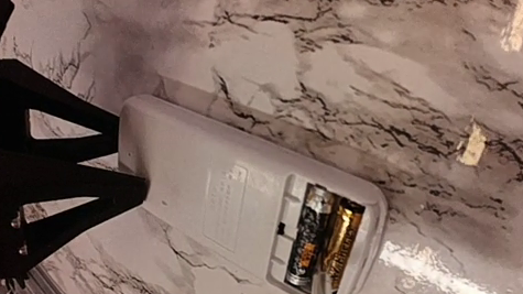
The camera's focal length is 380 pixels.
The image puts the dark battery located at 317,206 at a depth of 5 in.
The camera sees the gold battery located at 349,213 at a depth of 5 in.
